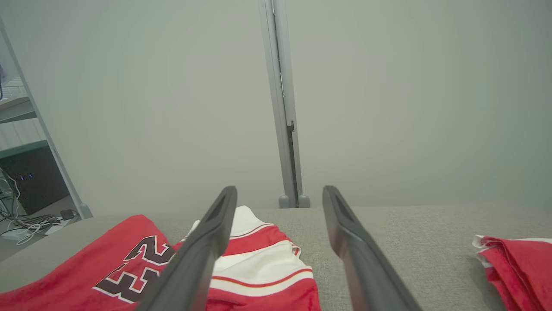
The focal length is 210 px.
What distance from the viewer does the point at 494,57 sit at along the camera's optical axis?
0.500m

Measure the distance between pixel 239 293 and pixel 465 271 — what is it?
25.3cm

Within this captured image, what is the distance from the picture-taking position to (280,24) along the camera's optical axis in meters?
0.577

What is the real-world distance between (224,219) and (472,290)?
0.276 m

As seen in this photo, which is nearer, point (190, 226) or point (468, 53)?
point (190, 226)

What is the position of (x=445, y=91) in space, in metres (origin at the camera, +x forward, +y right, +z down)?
(0.553, 0.453, -0.218)

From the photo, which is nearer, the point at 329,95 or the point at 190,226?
the point at 190,226

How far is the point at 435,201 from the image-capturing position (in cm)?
67.0

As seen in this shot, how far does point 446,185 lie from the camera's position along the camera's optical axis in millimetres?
643

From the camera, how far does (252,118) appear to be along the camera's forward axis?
687 millimetres

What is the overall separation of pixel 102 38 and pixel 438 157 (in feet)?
3.673

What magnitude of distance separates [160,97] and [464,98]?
910 millimetres

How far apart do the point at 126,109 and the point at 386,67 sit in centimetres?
85.5

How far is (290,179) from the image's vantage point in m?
0.748

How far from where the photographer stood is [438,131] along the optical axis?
593 millimetres

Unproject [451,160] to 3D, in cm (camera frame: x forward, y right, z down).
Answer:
(61.2, 51.7, -4.0)

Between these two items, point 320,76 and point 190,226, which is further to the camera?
point 320,76

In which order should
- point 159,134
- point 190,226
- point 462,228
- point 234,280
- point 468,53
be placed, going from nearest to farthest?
point 234,280, point 462,228, point 190,226, point 468,53, point 159,134

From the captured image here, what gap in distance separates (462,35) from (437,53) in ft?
0.213

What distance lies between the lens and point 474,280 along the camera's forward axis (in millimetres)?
220

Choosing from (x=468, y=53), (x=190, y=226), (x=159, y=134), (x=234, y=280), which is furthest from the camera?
(x=159, y=134)

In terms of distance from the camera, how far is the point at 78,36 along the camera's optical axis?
68.5 centimetres

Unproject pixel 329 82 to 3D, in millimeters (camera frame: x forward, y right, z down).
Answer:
(606, 154, -259)
